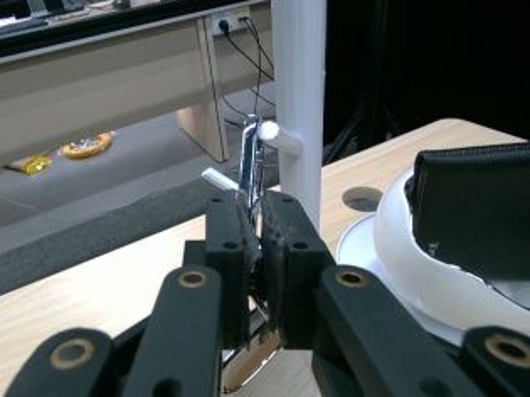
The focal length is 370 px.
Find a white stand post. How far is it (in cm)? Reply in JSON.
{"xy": [298, 95], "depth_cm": 16.3}
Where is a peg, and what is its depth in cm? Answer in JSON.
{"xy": [278, 137], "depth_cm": 14.3}
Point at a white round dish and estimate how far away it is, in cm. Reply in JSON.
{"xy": [434, 285], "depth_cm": 22.9}
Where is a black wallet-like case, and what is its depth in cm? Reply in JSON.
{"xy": [495, 209], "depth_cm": 23.7}
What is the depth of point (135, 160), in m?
1.93
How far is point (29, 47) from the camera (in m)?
0.83
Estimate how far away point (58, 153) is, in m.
2.09
